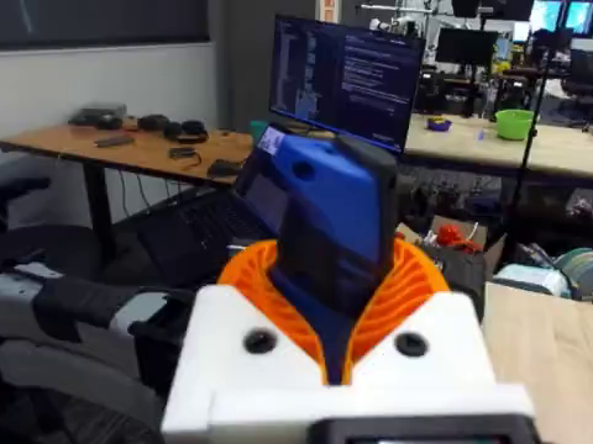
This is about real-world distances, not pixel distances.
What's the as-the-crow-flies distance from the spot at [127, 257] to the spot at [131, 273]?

170 millimeters.

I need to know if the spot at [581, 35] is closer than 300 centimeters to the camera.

No.

